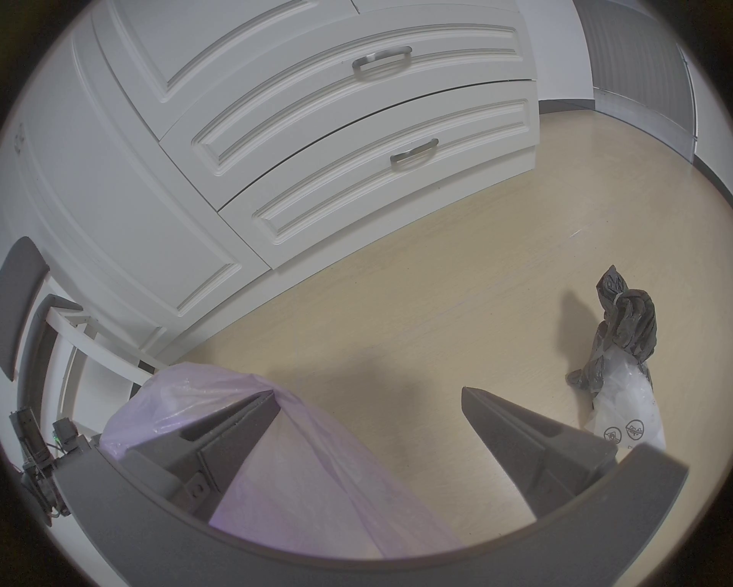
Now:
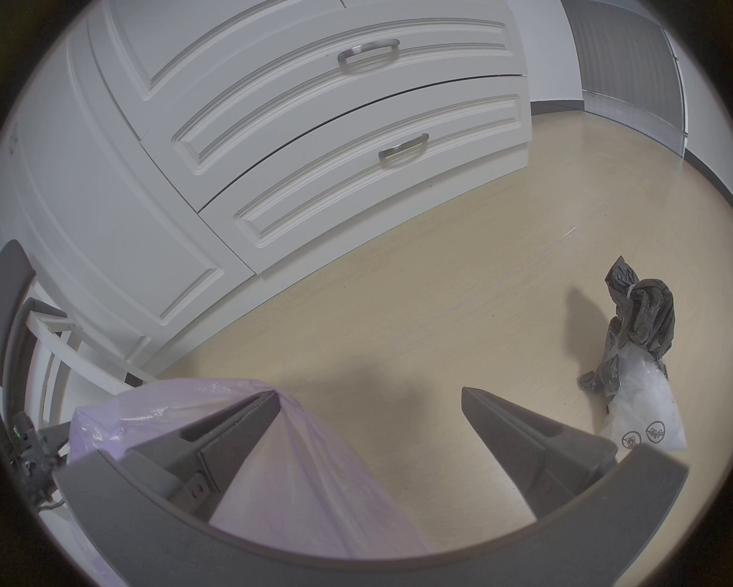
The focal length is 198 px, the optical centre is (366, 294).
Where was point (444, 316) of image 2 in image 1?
[447, 313]
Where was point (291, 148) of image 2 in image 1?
[307, 152]
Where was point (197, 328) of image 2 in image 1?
[213, 319]
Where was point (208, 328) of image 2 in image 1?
[223, 319]
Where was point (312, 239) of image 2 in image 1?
[326, 237]
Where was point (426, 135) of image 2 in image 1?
[436, 140]
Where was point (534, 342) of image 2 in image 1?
[527, 341]
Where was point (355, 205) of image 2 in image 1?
[367, 206]
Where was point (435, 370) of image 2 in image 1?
[436, 362]
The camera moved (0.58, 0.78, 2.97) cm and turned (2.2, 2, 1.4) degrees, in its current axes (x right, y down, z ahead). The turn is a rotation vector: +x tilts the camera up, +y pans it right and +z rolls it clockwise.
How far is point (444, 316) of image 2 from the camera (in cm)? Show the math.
Match in image 1: (447, 313)
Lens distortion: small
With the camera's turn undone = (447, 313) rotated by (-2.2, -2, -1.4) degrees = (440, 319)
Parallax in x = 440 - 444 = -4 px, too small to triangulate
Depth by eye ≈ 27.8 cm
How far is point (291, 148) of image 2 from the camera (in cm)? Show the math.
Match in image 1: (307, 152)
Lens distortion: too large to triangulate
Depth by eye ≈ 27.3 cm
